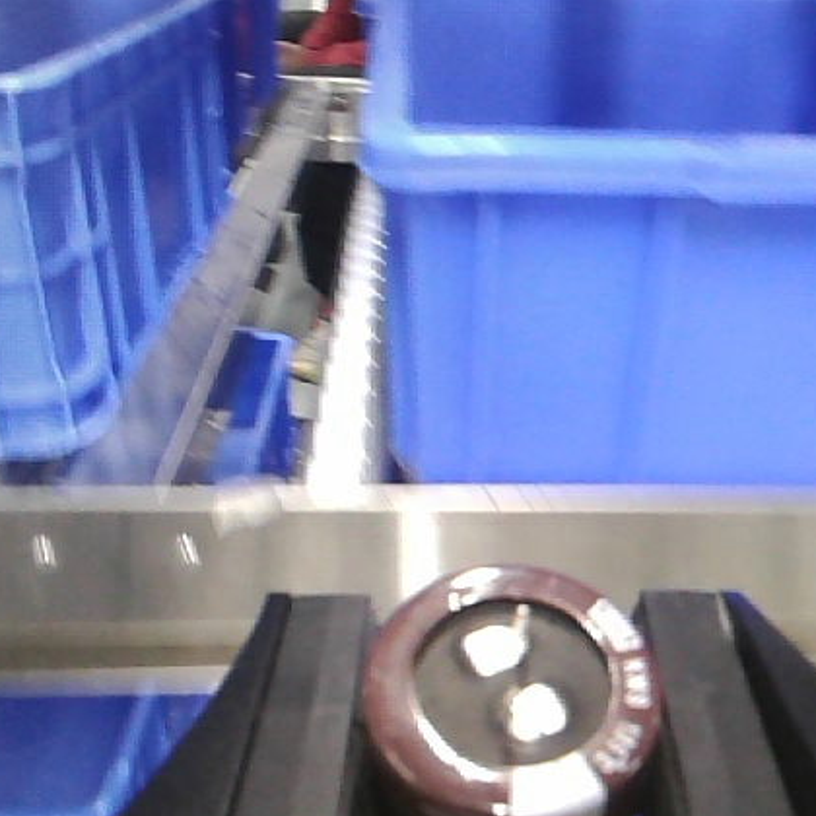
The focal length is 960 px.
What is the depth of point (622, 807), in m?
0.085
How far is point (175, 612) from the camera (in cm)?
42.0
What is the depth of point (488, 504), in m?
0.430
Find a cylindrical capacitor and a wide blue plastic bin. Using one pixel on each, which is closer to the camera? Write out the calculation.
Cylindrical capacitor: at (510, 680), depth: about 9.0 cm
Wide blue plastic bin: at (57, 160), depth: about 39.8 cm
Compare the depths: 9.0 < 39.8
Closer: cylindrical capacitor
